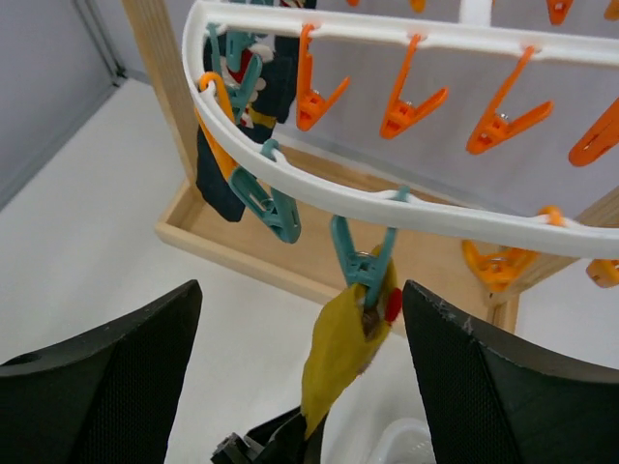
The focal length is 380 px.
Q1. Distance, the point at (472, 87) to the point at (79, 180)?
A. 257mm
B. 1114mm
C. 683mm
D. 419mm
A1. C

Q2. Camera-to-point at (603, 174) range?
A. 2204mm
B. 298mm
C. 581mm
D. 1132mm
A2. C

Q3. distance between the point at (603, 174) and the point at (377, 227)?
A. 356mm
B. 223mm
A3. A

